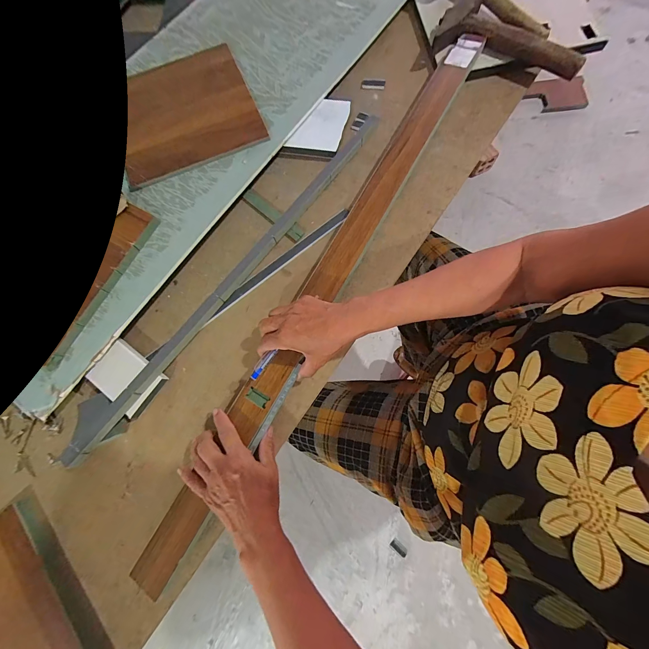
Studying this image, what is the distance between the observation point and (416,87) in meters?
0.534

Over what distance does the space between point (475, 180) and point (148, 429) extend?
123.0cm

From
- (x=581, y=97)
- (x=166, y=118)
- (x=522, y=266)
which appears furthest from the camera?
(x=581, y=97)

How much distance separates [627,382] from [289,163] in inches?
20.82

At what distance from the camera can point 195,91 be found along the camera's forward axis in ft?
1.696

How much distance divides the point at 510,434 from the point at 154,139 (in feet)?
2.102

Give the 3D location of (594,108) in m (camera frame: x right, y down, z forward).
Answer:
(0.962, -0.770, 1.057)

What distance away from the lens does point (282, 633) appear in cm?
26.4

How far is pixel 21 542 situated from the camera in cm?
39.0

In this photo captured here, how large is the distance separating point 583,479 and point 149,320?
53.5 centimetres

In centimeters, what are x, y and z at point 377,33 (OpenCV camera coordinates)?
(9.9, -54.1, 55.3)

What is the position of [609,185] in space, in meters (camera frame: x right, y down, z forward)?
(0.999, -0.486, 1.039)

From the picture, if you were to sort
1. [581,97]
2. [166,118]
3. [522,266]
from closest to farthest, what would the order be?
[522,266] < [166,118] < [581,97]

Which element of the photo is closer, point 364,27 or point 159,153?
point 159,153

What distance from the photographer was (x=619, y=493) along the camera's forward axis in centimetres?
16.1

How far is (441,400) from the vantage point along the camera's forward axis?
0.346m

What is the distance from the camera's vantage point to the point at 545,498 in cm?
19.5

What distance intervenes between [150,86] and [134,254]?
1.054ft

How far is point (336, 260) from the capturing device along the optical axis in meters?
0.443

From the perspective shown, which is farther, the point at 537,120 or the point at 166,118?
the point at 537,120

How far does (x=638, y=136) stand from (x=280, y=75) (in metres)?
1.296

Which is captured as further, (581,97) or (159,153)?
(581,97)

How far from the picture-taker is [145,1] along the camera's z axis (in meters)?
0.642
